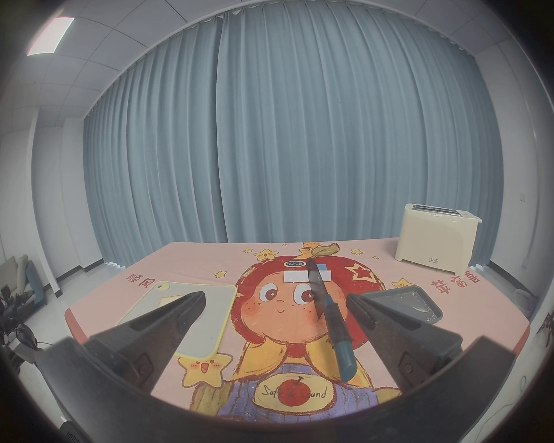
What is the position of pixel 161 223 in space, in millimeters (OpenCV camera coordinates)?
(-1134, 19, 1262)

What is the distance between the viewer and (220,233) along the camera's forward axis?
3.778ft

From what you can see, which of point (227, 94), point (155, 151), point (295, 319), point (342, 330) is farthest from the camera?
point (155, 151)

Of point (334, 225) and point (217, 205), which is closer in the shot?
point (334, 225)

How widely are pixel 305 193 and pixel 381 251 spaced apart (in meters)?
0.662

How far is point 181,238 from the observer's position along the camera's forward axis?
4.234 ft

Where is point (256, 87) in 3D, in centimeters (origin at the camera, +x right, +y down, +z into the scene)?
(-14.8, -98.3, 86.9)

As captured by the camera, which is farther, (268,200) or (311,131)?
(268,200)

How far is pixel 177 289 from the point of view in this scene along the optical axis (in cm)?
32.9

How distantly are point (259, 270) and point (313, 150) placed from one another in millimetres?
852

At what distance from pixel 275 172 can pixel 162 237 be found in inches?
50.74

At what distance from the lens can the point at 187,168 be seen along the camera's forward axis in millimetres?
1062

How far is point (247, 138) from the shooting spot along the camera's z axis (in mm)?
953

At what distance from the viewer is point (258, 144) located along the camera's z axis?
3.262ft

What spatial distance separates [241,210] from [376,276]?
96.0 centimetres

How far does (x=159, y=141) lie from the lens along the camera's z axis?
3.370ft

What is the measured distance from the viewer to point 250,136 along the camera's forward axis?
0.958 meters

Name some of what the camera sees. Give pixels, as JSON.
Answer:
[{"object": "dark dish", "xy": [416, 299]}]
